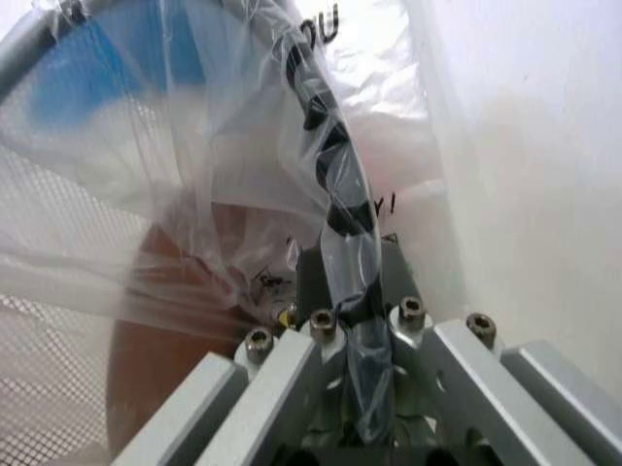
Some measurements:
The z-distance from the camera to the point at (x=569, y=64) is 0.291m.
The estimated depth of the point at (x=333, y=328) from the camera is 0.088m.
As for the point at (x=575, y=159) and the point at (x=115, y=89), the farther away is the point at (x=575, y=159).
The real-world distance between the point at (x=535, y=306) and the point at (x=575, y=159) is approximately 0.121m.
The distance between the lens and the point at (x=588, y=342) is 0.342m.
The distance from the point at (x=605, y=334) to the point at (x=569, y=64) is 0.219m.
